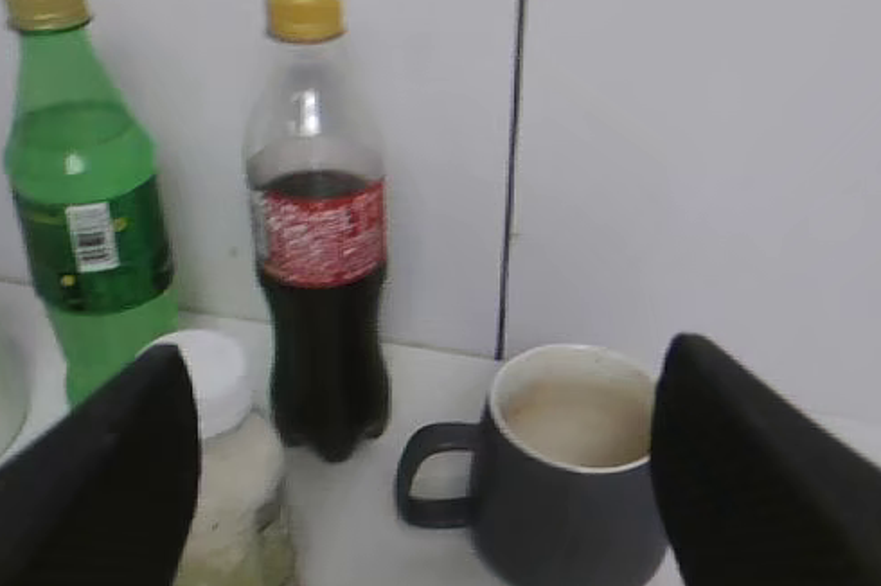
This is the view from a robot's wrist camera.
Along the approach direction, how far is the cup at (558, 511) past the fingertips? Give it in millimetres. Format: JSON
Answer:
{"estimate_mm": 162}
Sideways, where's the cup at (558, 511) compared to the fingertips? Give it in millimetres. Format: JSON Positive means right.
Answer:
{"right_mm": 51}
